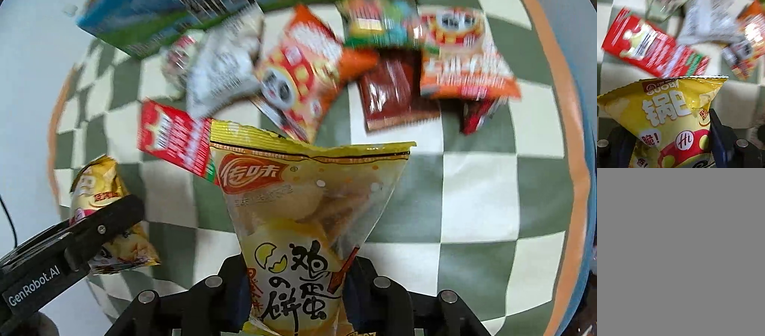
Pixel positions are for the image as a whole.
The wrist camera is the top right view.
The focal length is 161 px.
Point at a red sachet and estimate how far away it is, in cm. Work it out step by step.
Position in the image: (654, 52)
Edges: (644, 71), (666, 34)
Size in the image = sqrt((666 - 644)^2 + (71 - 34)^2) = 43 px
True size ≈ 4.5 cm
Distance from the camera = focal length * true size / size in the image = 161 * 4.5 / 43 = 16.8 cm
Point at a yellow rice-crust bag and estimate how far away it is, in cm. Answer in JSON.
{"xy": [670, 128], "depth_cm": 8.1}
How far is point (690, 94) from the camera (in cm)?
9.1
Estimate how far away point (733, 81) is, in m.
0.19
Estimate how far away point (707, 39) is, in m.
0.18
